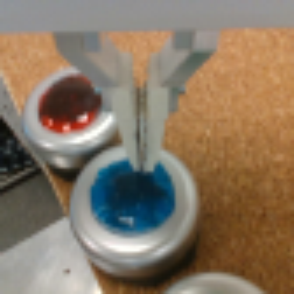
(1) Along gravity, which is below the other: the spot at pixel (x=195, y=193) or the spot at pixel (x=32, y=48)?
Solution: spot at pixel (x=32, y=48)
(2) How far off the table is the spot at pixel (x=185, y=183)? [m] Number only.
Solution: 0.039
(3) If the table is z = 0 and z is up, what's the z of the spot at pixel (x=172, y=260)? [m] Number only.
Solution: 0.027
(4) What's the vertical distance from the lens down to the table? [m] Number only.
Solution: 0.207
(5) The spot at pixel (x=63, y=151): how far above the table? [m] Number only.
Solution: 0.034
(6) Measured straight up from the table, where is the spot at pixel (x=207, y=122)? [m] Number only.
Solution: 0.000
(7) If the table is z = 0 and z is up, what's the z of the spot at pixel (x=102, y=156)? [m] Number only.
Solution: 0.042
